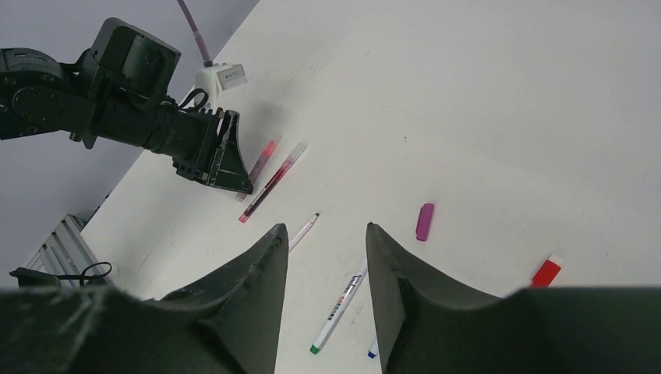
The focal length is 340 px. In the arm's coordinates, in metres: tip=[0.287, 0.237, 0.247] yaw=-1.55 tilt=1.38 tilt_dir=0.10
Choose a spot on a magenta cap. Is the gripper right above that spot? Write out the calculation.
Magenta cap: pixel (423, 226)
Going straight down, the gripper lands at: (425, 306)
Error right in the picture ≈ 0.011 m
Error up in the picture ≈ 0.081 m
Picture right, in the arm's axes = (cos(yaw), sin(yaw)) = (cos(-1.55), sin(-1.55)) = (0.021, -1.000)
Picture up, in the arm's axes = (-sin(yaw), cos(yaw)) = (1.000, 0.021)
Move = error right × picture right + error up × picture up = 0.011 × (0.021, -1.000) + 0.081 × (1.000, 0.021) = (0.081, -0.009) m
New position = tip + move = (0.287, 0.237) + (0.081, -0.009) = (0.368, 0.228) m
Length of the move = √(0.081² + (-0.009)²) = 0.081 m
Lined up (within 0.02 m)? 0.081 ≥ 0.02, so no
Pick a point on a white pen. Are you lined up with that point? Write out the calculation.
White pen: pixel (306, 227)
Going straight down, the gripper lands at: (425, 306)
Error right in the picture ≈ -0.134 m
Error up in the picture ≈ 0.104 m
Picture right, in the arm's axes = (cos(yaw), sin(yaw)) = (cos(-1.55), sin(-1.55)) = (0.021, -1.000)
Picture up, in the arm's axes = (-sin(yaw), cos(yaw)) = (1.000, 0.021)
Move = error right × picture right + error up × picture up = -0.134 × (0.021, -1.000) + 0.104 × (1.000, 0.021) = (0.101, 0.136) m
New position = tip + move = (0.287, 0.237) + (0.101, 0.136) = (0.388, 0.373) m
Length of the move = √(0.101² + 0.136²) = 0.169 m
Lined up (within 0.02 m)? 0.169 ≥ 0.02, so no
